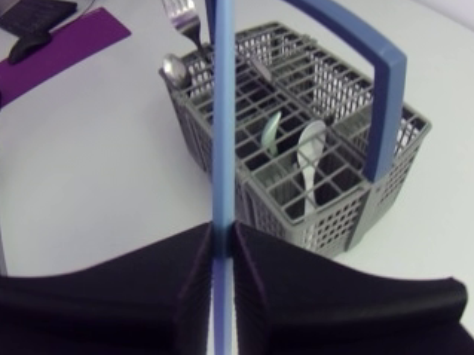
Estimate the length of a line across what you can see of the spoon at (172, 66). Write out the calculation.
Actual size ≈ 3.4 cm
Edges: (165, 55), (185, 86)
Apparent size = √((185 − 165)² + (86 − 55)²) = 37 px
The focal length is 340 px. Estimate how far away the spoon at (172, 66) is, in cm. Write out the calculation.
Depth = focal length × actual size ÷ apparent size = 340 × 3.4 ÷ 37 = 31.2 cm
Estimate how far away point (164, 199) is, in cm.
37.0
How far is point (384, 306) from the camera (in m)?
0.039
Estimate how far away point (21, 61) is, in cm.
68.0
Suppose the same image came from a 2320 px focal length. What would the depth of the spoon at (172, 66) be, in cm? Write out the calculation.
Depth = focal length × actual size ÷ apparent size = 2320 × 3.4 ÷ 37 = 213.2 cm
